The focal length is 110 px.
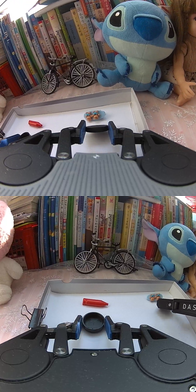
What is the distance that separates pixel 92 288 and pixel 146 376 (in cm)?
19.3

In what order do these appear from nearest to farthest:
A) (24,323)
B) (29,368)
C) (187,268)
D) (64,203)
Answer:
(29,368)
(24,323)
(64,203)
(187,268)

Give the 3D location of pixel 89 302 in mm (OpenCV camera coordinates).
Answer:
(-15, 15, 199)

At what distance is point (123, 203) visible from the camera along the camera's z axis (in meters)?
0.252

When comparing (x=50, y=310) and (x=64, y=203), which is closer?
(x=50, y=310)

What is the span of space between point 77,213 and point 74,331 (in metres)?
0.291

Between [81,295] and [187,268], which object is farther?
[187,268]

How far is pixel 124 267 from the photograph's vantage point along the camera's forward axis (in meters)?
0.314

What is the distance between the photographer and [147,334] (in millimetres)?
79

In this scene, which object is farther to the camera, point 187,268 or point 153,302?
point 187,268

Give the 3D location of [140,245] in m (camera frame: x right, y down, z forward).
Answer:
(0.146, -0.161, 0.335)

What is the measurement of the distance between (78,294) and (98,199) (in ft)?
0.851

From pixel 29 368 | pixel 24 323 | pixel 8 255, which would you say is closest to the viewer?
pixel 29 368

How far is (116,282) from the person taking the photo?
0.737 feet

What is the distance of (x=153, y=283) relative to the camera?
0.776 ft

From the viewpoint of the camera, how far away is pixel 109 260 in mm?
315

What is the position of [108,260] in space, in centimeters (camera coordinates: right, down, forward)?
(3.1, -9.6, 31.4)

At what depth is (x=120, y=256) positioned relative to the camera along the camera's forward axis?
30.9 cm

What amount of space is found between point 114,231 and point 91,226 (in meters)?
0.074

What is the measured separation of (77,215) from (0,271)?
0.240 m

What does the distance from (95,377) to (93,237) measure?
322 mm

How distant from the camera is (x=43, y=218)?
216mm

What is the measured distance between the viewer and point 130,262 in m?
0.316
